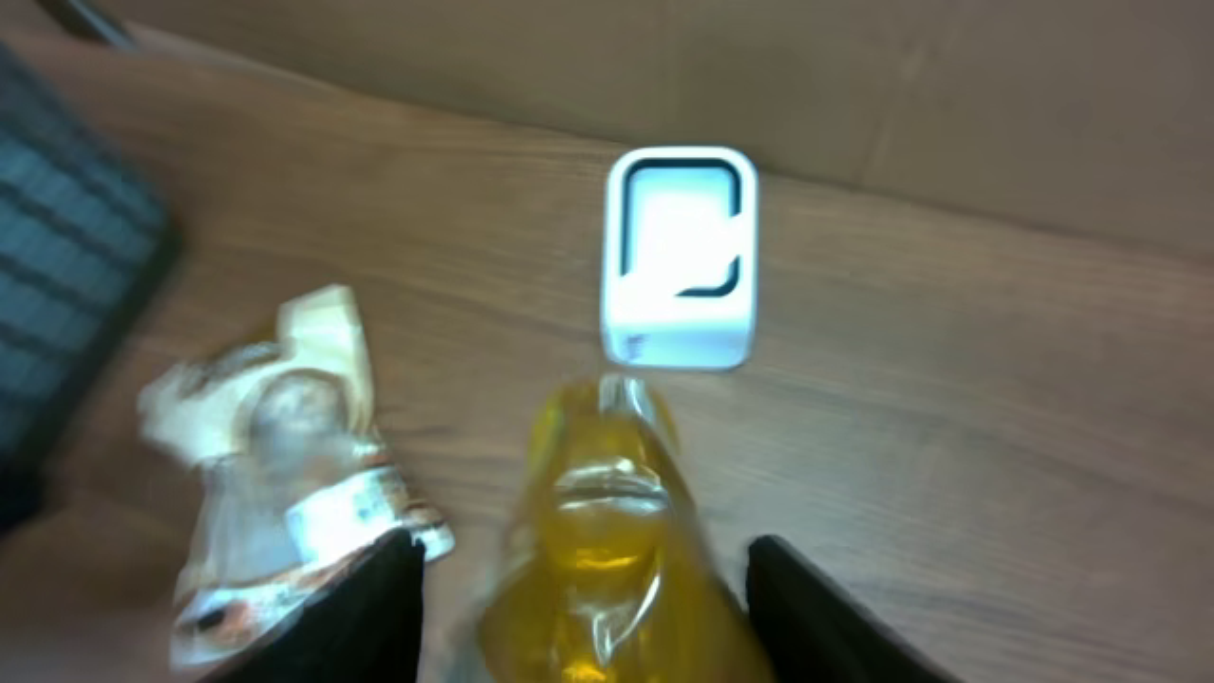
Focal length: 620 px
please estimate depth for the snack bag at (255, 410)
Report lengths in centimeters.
39.7
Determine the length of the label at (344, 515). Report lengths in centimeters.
6.0
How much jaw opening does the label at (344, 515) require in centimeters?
4.1
